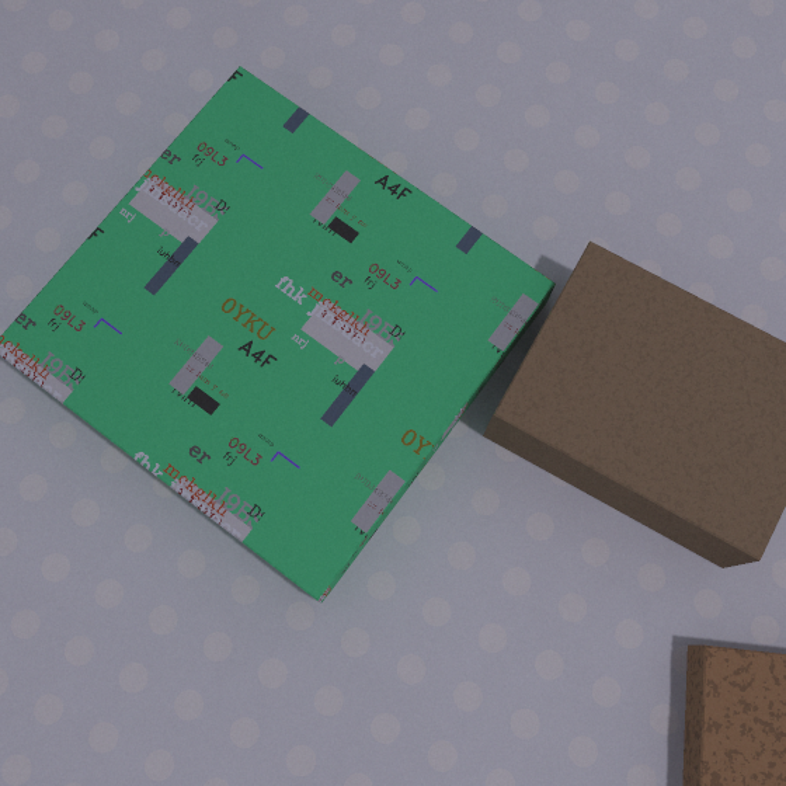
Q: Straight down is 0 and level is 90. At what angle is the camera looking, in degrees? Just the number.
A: 14
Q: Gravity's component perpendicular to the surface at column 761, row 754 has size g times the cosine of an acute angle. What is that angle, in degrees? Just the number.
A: 0
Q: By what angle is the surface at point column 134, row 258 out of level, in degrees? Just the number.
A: 0
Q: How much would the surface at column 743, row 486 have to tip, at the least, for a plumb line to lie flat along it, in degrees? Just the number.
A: 90
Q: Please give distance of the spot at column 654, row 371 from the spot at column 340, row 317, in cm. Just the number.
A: 14.4
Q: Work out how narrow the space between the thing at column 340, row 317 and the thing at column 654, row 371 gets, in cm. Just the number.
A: 0.4
